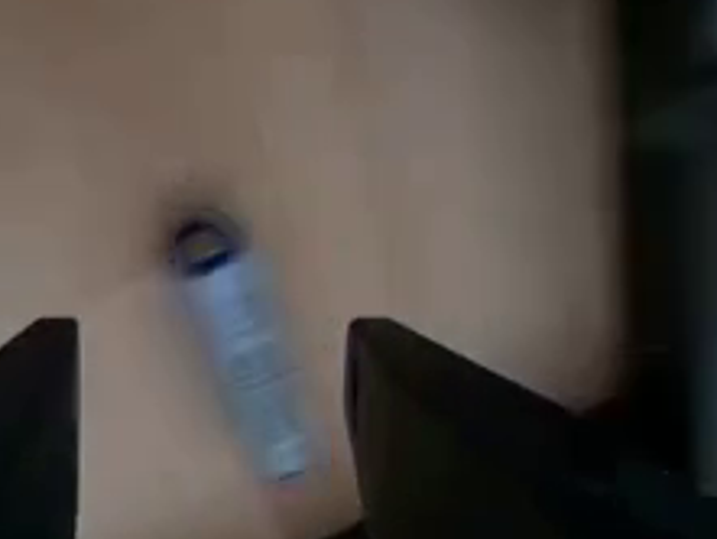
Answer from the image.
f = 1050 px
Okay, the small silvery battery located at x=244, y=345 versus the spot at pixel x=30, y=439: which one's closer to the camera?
Closer: the spot at pixel x=30, y=439
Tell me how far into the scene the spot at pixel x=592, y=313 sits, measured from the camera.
I'd estimate 18.0 cm.
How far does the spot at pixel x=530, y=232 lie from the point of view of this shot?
Close to 16.3 cm.
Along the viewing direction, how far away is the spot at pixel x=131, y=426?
Approximately 14.9 cm.
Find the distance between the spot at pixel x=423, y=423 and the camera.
8.8 cm or so.
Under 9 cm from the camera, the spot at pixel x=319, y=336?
Nope
